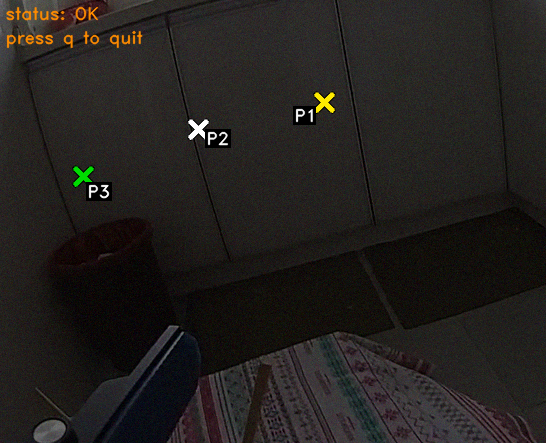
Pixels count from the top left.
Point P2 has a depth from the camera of 44.8 in.
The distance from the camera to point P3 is 46.1 in.
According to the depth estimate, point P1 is 44.3 in from the camera.
